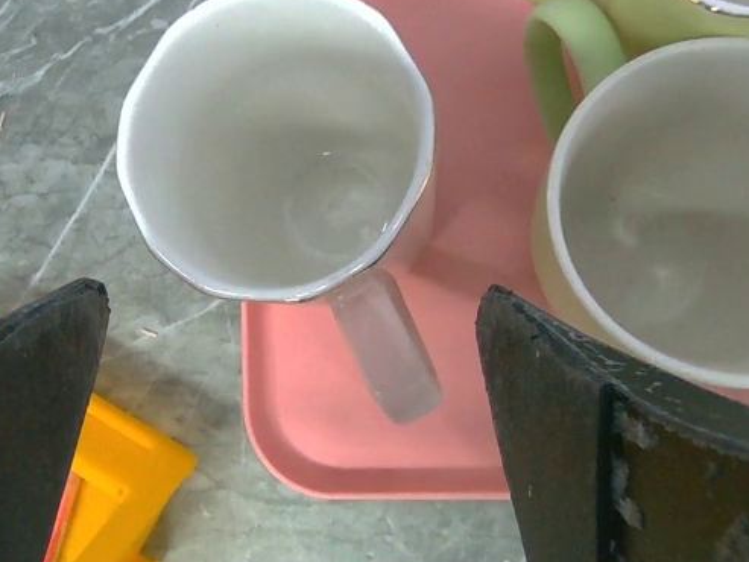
[request] If I wanted my jaws lined up with the cup @ (277, 123), how far would I slide sideways, in m? Digits only. Count right as positive.
[reply] -0.007
[request] What's the left-right separation from the fingertips to the pink tray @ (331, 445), in m? Digits only. Use signs: + is right.
[reply] +0.013
[request] How far forward of the tool tip is the pink tray, along the tool axis, in m? Digits only.
[reply] 0.011
[request] Determine the axial distance between the fingertips and the cup @ (277, 123). Answer in m. Digits only.
[reply] 0.082
[request] Determine whether the mug @ (739, 222) is within 0.1 m of the end-effector fingertips. Return a boolean.
[reply] false
